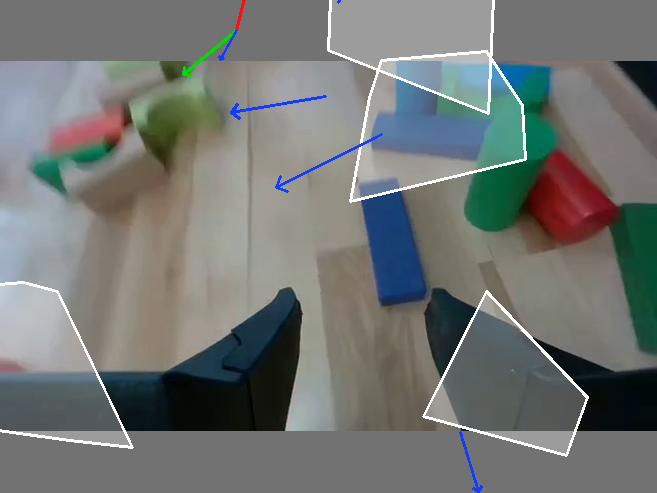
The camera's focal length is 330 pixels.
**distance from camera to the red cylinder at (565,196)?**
6.6 in.

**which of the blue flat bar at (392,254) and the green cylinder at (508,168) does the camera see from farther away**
The blue flat bar.

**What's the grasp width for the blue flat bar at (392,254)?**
1.0 in.

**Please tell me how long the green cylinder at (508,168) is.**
2.5 in.

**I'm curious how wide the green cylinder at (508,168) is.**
1.1 in.

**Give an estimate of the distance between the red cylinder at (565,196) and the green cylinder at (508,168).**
1.8 in.

